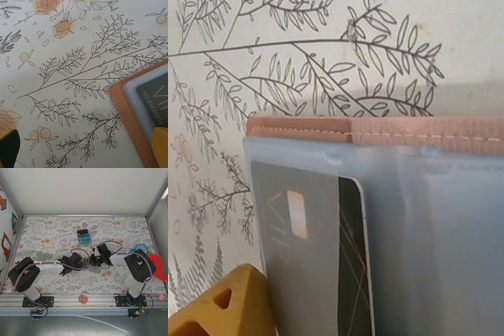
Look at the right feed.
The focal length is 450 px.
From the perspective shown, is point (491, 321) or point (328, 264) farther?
point (328, 264)

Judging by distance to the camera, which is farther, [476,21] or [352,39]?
[352,39]

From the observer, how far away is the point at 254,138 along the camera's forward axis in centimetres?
12.3

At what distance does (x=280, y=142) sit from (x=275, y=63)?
1.18 inches

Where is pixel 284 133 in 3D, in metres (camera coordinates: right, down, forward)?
(-0.013, -0.009, 0.119)

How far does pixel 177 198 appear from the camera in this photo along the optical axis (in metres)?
0.22

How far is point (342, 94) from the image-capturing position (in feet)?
0.36

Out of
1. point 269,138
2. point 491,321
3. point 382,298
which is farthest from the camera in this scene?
point 269,138

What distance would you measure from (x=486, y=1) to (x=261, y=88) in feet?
0.26

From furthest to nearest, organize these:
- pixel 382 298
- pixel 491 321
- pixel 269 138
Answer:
pixel 269 138
pixel 382 298
pixel 491 321

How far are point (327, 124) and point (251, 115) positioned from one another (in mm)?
50

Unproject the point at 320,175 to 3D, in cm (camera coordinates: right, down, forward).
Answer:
(-0.3, 0.2, 9.9)

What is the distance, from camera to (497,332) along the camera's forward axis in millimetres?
71

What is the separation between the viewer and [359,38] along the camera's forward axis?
0.10 meters

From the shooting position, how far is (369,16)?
9.9 cm

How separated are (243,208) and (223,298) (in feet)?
0.15

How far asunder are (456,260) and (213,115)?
0.12 meters

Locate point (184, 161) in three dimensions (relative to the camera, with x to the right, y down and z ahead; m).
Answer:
(-0.066, -0.002, 0.204)

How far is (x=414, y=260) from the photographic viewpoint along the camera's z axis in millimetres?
84

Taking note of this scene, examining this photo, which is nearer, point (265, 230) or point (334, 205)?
point (334, 205)

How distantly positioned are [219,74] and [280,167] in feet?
0.21

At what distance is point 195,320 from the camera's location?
11.6 centimetres

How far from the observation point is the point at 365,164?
89 mm
